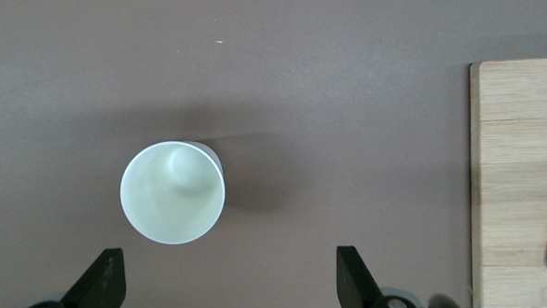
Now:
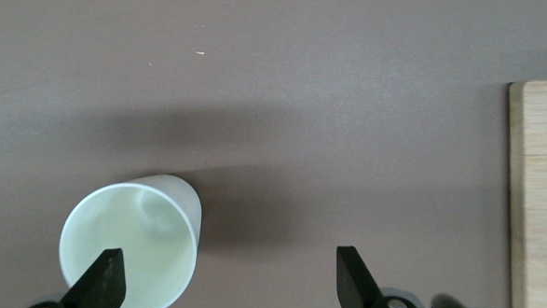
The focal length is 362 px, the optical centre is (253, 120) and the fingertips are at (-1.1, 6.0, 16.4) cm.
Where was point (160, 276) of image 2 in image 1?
[195, 218]
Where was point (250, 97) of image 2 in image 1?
[260, 78]
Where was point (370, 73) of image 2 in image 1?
[358, 56]
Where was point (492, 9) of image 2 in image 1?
[456, 3]
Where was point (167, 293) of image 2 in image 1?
[199, 228]
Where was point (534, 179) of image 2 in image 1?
[487, 140]
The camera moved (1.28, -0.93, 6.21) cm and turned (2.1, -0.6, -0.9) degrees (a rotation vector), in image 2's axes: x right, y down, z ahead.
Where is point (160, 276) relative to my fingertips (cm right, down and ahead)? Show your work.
Same point in image 1: (195, 218)
Lens distortion: small
Without the rotation = (195, 218) rotated by (-2.1, 0.6, 0.9) degrees = (197, 231)
Shift in y = 231 - 276 = -45 px
Pixels from centre = 231 - 120 = 111 px
Depth = (focal length * move down - pixels from centre * move ahead) / shift = (362 * (-0.93) - 111 * 6.21) / (-45) = (-336.66 - 689.31) / (-45) = -1025.97 / (-45) = 22.8 cm
Right of the camera = (x - centre x) * depth / focal length = (160 - 253) * 22.8 / 362 = -5.9 cm
Down from the camera = (y - centre y) * depth / focal length = (276 - 120) * 22.8 / 362 = 9.8 cm
From the fingertips = (right, down, depth) - fingertips = (-5.9, 9.8, 22.8) - (-1.1, 6.0, 16.4) = (-4.8, 3.8, 6.4) cm
Between the fingers? no
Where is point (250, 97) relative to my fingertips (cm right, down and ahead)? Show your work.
Same point in image 1: (260, 78)
Lens distortion: small
Without the rotation = (260, 78) rotated by (-2.1, 0.6, 0.9) degrees = (264, 92)
Shift in x = 264 - 250 = 14 px
Pixels from centre = 264 - 253 = 11 px
Depth = (focal length * move right - pixels from centre * move ahead) / shift = (362 * 1.28 - 11 * 6.21) / 14 = (463.36 - 68.31) / 14 = 395.05 / 14 = 28.2 cm
Right of the camera = (x - centre x) * depth / focal length = (250 - 253) * 28.2 / 362 = -0.2 cm
Down from the camera = (y - centre y) * depth / focal length = (97 - 120) * 28.2 / 362 = -1.8 cm
From the fingertips = (right, down, depth) - fingertips = (-0.2, -1.8, 28.2) - (-1.1, 6.0, 16.4) = (0.9, -7.8, 11.8) cm
Between the fingers? no
